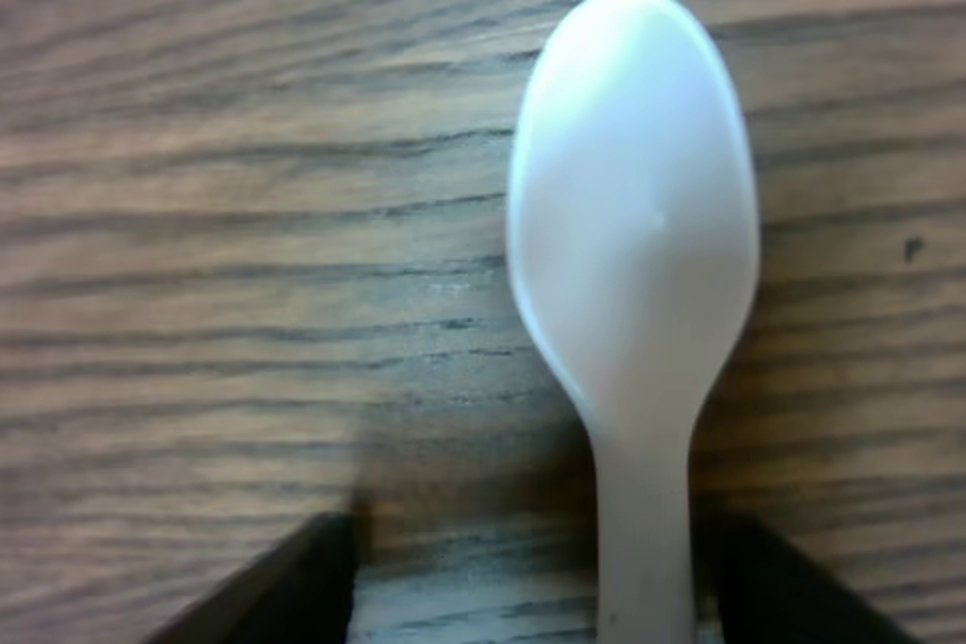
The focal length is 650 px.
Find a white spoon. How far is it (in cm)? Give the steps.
Pixel: (633, 237)
Edge pixels: (531, 332), (739, 332)
Size in pixels = 739 - 531 = 208 px
Actual size ≈ 2.7 cm
Depth = focal length × actual size / size in pixels = 650 × 2.7 / 208 = 8.4 cm
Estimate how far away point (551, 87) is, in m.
0.08
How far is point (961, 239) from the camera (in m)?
0.09
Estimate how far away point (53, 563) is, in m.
0.11
